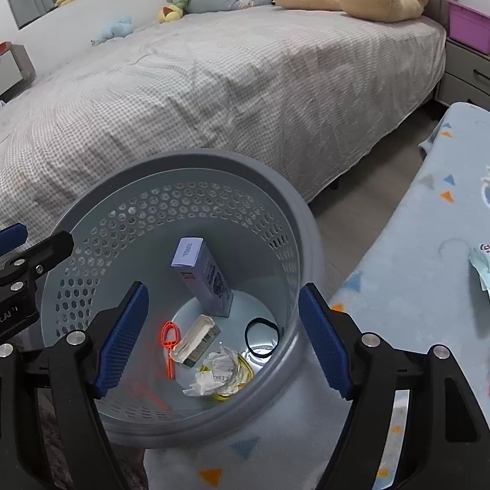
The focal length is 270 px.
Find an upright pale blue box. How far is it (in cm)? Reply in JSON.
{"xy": [202, 270], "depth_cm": 32.5}
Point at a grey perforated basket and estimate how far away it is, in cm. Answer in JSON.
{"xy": [180, 162], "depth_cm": 26.8}
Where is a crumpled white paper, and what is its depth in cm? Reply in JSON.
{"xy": [219, 373], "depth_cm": 30.4}
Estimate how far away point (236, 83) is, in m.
0.37
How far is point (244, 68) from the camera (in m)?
0.37
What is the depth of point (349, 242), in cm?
66.7
